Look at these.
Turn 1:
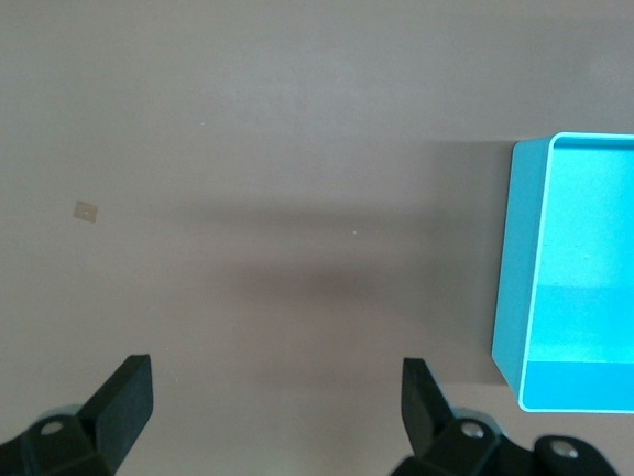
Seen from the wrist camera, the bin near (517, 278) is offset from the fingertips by 265 mm to the right.
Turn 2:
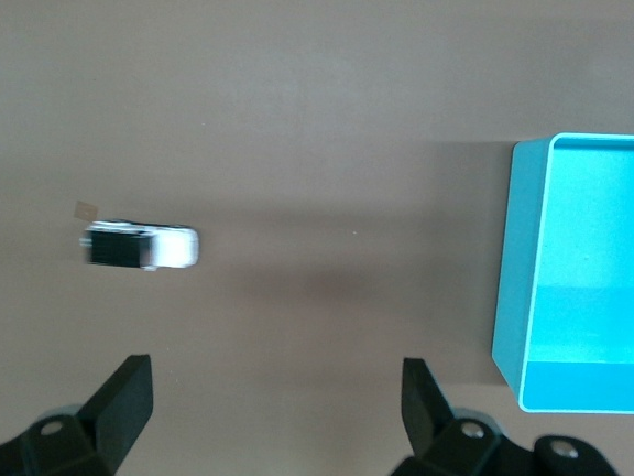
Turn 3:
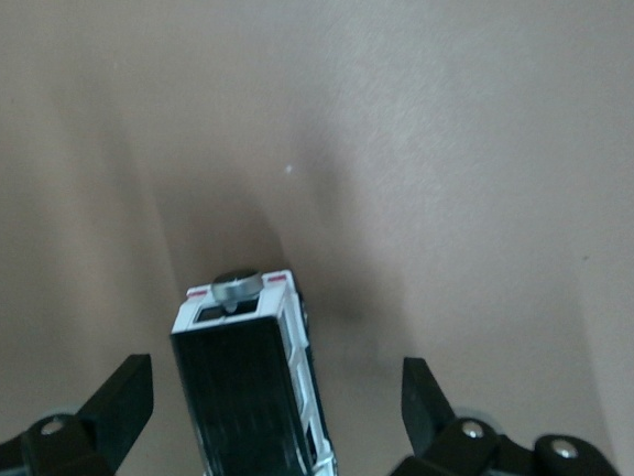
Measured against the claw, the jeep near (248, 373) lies left.
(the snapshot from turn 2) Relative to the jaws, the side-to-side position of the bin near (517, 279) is 265 mm to the right.
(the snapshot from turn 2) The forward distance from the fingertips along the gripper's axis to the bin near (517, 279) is 343 mm.
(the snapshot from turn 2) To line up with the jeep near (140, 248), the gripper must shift left.
